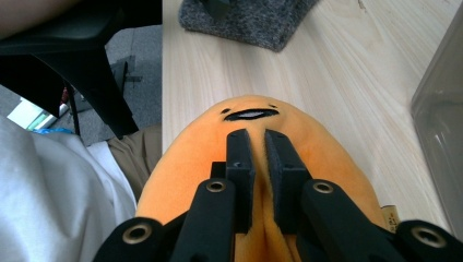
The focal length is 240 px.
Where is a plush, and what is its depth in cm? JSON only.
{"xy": [256, 112], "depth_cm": 11.9}
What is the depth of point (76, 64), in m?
0.364
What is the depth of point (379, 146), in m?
0.201
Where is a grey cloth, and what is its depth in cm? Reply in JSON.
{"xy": [259, 23], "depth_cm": 28.2}
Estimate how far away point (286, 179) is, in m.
0.069
